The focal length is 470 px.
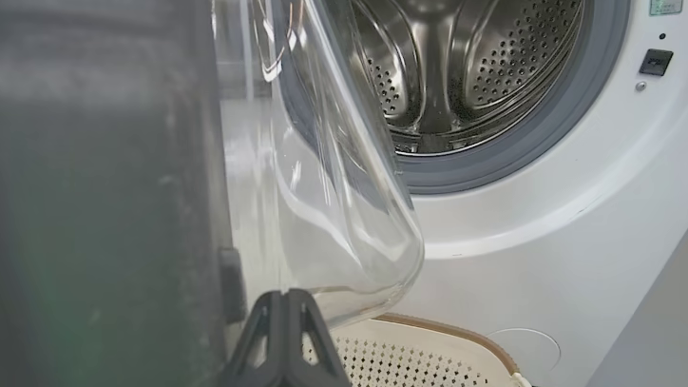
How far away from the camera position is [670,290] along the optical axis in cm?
87.0

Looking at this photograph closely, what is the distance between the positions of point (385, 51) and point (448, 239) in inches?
14.03

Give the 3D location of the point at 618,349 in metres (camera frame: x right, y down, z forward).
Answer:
(0.418, 0.240, 0.742)

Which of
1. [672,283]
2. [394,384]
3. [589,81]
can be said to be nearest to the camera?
[589,81]

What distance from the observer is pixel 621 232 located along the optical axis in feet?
1.645

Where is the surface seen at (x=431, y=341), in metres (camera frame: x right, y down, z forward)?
(0.110, 0.188, 0.596)

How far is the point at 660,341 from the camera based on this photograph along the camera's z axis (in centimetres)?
76.5

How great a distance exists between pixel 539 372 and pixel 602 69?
15.88 inches

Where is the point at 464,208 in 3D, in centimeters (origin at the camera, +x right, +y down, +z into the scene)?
(13.1, 1.8, 53.4)

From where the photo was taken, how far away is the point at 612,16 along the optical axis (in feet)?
1.343

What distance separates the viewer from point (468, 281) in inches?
22.42

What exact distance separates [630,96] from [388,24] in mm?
403

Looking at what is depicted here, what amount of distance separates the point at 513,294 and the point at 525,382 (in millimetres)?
103

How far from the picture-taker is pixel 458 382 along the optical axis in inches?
23.76

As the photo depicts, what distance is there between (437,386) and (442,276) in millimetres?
160

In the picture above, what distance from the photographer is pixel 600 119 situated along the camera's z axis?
1.509ft

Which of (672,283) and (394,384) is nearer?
(394,384)

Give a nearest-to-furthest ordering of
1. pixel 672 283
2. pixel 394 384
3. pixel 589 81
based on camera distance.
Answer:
pixel 589 81
pixel 394 384
pixel 672 283

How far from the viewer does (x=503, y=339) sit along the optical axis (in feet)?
2.013

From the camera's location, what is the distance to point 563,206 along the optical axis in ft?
1.671

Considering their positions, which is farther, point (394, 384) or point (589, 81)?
point (394, 384)

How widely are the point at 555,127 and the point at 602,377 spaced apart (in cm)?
43.5
